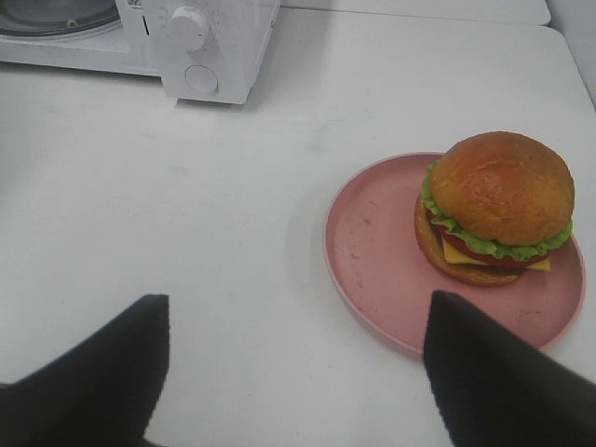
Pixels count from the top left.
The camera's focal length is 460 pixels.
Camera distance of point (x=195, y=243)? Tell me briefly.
The scene depth at point (x=195, y=243) is 0.424 meters.

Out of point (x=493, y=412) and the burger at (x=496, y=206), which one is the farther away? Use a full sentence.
Depth comparison of point (x=493, y=412) and the burger at (x=496, y=206): the farther is the burger at (x=496, y=206).

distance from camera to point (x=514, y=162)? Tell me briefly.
Point (x=514, y=162) has a depth from the camera of 0.342 meters.

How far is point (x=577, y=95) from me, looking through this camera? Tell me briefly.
In camera coordinates, point (x=577, y=95) has a depth of 0.561 meters.

